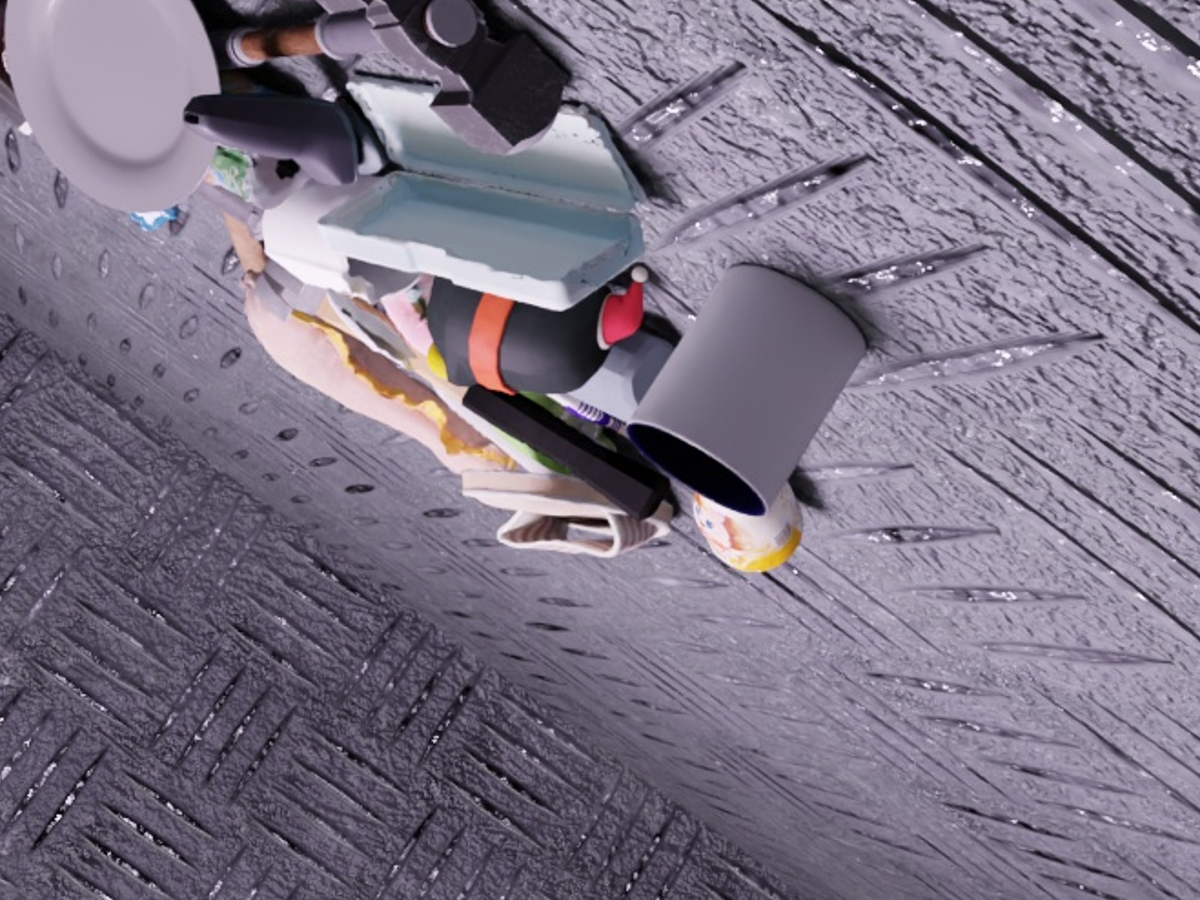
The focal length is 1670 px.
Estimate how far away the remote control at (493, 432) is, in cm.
131.8
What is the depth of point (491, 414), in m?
1.154
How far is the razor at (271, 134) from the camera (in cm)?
93.2
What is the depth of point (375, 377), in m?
1.306
